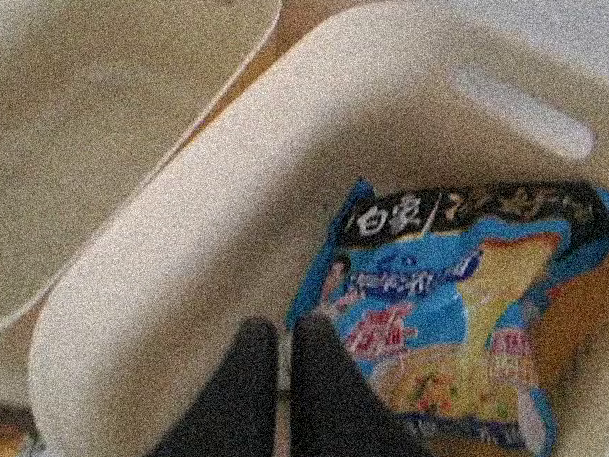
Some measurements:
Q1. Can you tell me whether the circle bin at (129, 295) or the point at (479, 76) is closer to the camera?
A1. the circle bin at (129, 295)

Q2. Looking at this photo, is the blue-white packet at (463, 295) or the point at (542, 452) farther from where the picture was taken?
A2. the blue-white packet at (463, 295)

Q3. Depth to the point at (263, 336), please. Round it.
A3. around 11 cm

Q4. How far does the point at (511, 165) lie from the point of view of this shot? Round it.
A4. around 35 cm

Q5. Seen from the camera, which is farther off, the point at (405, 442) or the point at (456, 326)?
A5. the point at (456, 326)

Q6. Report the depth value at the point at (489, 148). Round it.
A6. around 35 cm

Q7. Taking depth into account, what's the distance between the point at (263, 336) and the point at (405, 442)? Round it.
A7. around 3 cm

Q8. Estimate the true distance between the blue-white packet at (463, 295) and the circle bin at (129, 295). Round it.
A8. around 14 cm

